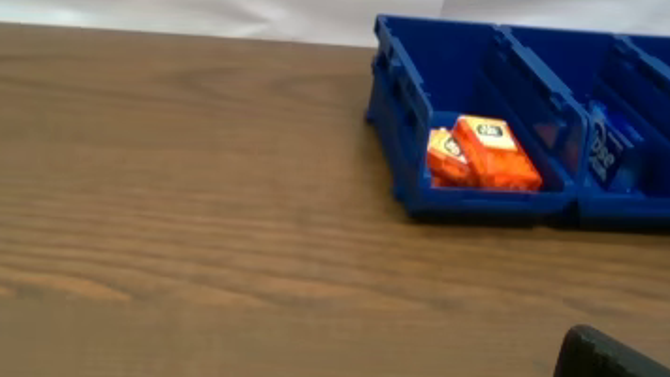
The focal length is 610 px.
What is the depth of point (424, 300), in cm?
33.6
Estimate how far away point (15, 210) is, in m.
0.372
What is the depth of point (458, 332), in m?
0.318
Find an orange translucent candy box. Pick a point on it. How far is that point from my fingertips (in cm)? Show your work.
Where the fingertips would meet: at (249, 361), depth: about 9.6 cm
Orange translucent candy box: at (501, 164), depth: about 38.0 cm
Ahead = object depth - fingertip depth = 38.0 - 9.6 = 28.4 cm
Right of the fingertips: about 15.8 cm
Down from the fingertips: about -1.7 cm
Total distance = sqrt(ahead^2 + right^2 + down^2) = sqrt(28.4^2 + 15.8^2 + (-1.7)^2) = 32.5 cm
